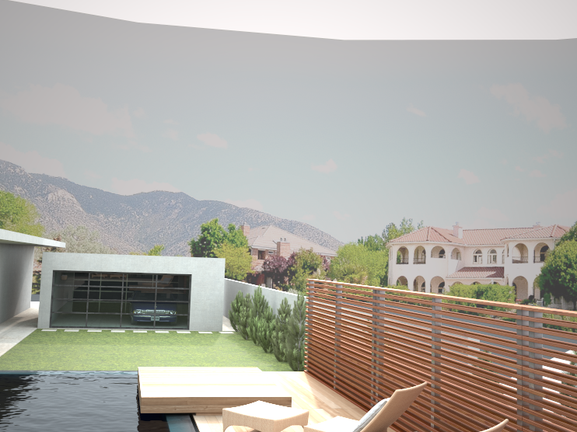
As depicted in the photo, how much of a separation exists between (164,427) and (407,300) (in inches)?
132

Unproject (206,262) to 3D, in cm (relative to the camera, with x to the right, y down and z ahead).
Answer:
(-317, 179, 2647)

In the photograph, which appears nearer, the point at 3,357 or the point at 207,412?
the point at 207,412

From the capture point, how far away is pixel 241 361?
18.4 m

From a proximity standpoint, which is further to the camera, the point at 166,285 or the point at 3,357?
the point at 166,285

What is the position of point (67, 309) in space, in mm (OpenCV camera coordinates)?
(-8204, 3478, 25322)

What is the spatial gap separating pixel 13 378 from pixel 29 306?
24163 mm

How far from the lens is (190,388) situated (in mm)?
9680

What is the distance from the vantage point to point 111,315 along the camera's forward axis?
25678 mm

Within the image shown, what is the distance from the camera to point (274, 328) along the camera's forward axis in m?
20.6

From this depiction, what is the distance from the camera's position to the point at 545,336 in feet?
114

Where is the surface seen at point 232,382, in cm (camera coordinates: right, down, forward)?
(-84, 247, 1024)

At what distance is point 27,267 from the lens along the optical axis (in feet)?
106

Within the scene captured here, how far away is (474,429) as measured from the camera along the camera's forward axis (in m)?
7.02

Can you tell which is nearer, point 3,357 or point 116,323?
point 3,357

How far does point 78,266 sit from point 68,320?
2.03 metres

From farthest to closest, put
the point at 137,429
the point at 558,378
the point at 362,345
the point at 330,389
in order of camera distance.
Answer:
the point at 330,389 > the point at 362,345 > the point at 137,429 > the point at 558,378

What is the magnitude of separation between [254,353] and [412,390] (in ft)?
43.7

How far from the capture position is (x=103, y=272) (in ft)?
84.2

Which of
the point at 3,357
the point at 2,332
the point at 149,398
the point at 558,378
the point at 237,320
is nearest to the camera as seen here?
the point at 558,378

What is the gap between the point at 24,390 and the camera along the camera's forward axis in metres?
10.3

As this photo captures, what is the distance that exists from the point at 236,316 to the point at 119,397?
15244mm

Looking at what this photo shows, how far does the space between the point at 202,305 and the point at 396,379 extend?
1821 cm
